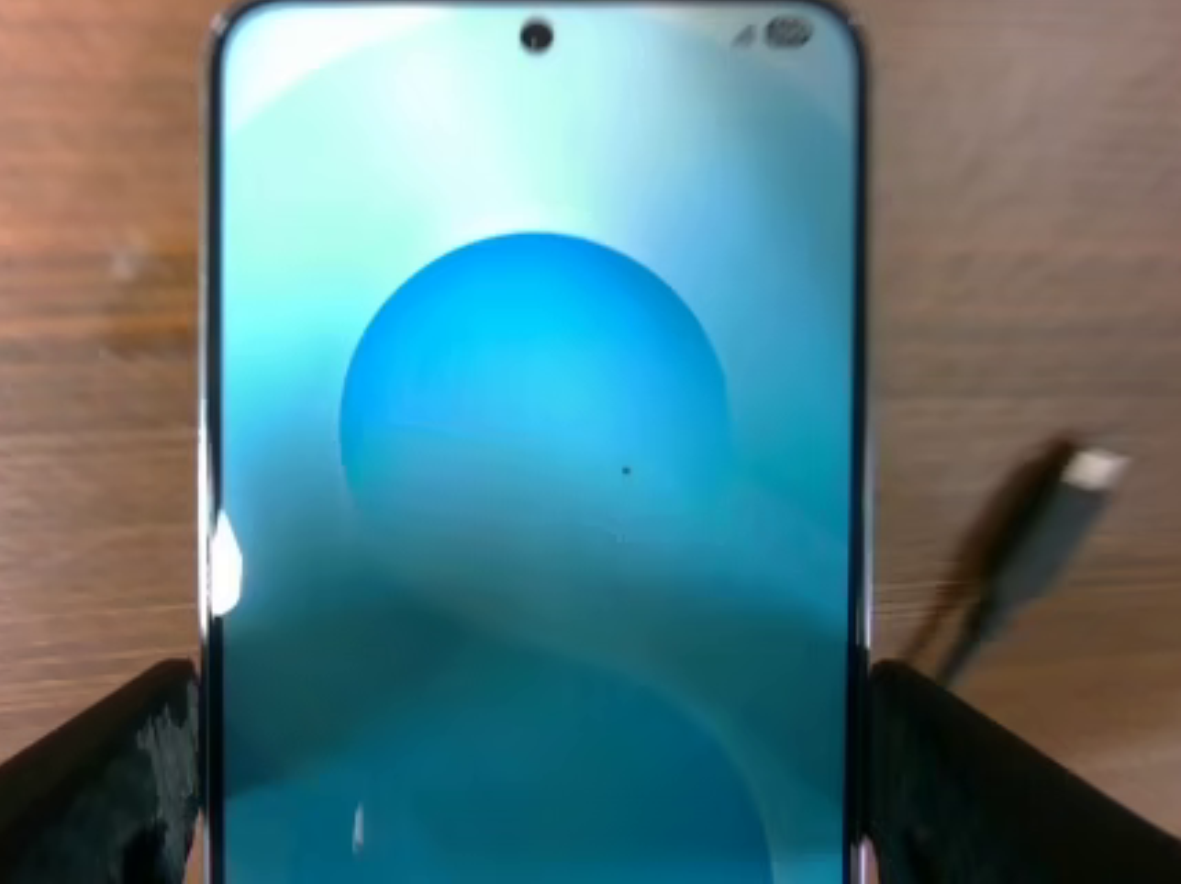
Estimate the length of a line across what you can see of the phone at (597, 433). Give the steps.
Actual size ≈ 7.0 cm
Opposite edges: (201, 431), (868, 436)
Size in the image = √((868 - 201)² + (436 - 431)²) = 667 px
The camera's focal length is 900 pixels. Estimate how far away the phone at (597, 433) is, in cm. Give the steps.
Distance = focal length × actual size / size in the image = 900 × 7.0 / 667 = 9.4 cm
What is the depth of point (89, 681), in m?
0.141
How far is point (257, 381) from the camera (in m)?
0.091
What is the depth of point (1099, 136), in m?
0.130
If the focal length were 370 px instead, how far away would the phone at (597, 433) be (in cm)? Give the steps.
Distance = focal length × actual size / size in the image = 370 × 7.0 / 667 = 3.9 cm
